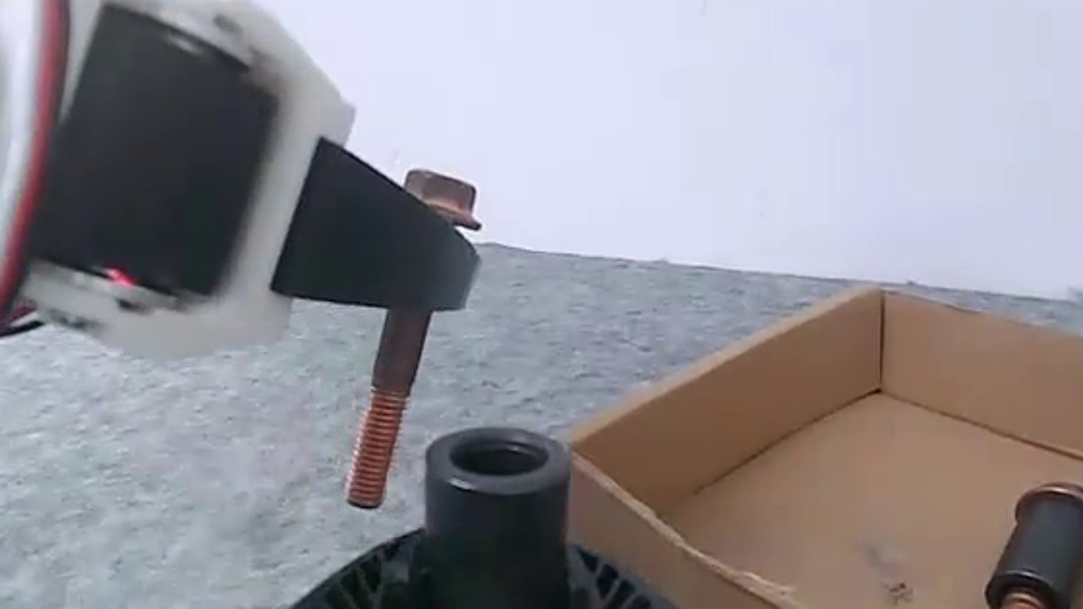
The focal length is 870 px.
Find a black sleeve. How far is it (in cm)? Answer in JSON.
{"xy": [497, 497], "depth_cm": 10.3}
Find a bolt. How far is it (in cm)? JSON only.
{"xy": [387, 405], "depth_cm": 18.8}
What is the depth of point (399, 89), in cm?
51.1
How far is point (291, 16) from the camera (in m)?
0.527
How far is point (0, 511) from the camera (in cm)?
29.7
